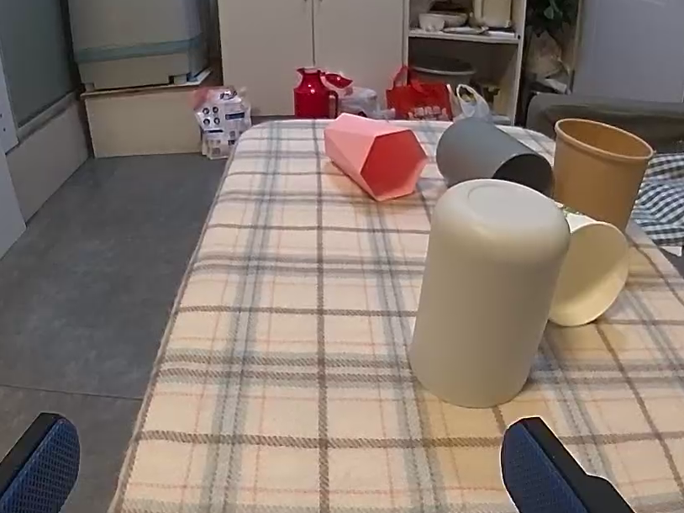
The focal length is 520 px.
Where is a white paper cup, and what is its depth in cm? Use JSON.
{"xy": [594, 272], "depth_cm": 29.4}
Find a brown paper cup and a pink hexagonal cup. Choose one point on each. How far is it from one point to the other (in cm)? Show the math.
Brown paper cup: pixel (599, 161), depth: about 33.4 cm
Pink hexagonal cup: pixel (384, 158), depth: about 43.3 cm
Difference in the image plane: about 15.3 cm
Depth difference = 43.3 - 33.4 = 9.9 cm
Distance = sqrt(difference in the image plane^2 + depth difference^2) = sqrt(15.3^2 + 9.9^2) = 18.2 cm
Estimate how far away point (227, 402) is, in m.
0.265
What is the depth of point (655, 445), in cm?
21.7
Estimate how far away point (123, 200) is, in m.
1.658
